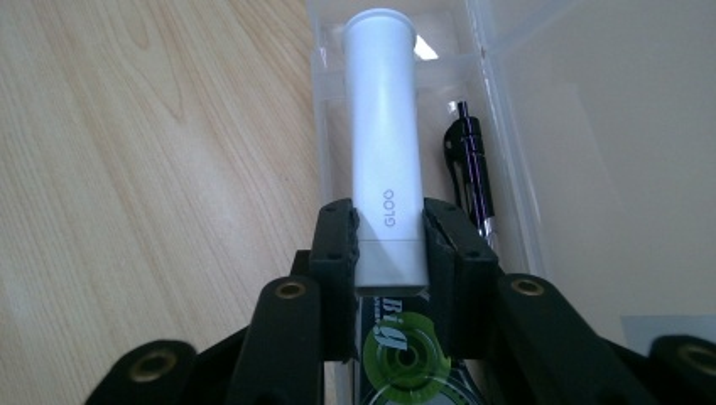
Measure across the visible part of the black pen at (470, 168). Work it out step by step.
Actual span: about 1.5 cm
Opposite edges: (449, 172), (485, 166)
Apparent span = sqrt((485 - 449)^2 + (172 - 166)^2) = 36 px
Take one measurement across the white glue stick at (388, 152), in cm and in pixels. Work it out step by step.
Actual span: about 1.9 cm
Opposite edges: (352, 154), (418, 151)
Apparent span = sqrt((418 - 352)^2 + (154 - 151)^2) = 66 px
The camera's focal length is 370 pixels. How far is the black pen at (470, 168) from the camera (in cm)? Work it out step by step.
Distance = focal length * actual span / apparent span = 370 * 1.5 / 36 = 15.4 cm
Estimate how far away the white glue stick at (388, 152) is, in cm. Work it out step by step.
Distance = focal length * actual span / apparent span = 370 * 1.9 / 66 = 10.7 cm
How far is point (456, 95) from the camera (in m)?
0.168
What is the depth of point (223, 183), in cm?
16.7
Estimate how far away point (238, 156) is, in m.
0.170
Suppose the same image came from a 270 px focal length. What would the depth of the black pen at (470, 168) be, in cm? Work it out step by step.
Distance = focal length * actual span / apparent span = 270 * 1.5 / 36 = 11.2 cm
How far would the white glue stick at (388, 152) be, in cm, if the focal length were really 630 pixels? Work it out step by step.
Distance = focal length * actual span / apparent span = 630 * 1.9 / 66 = 18.1 cm
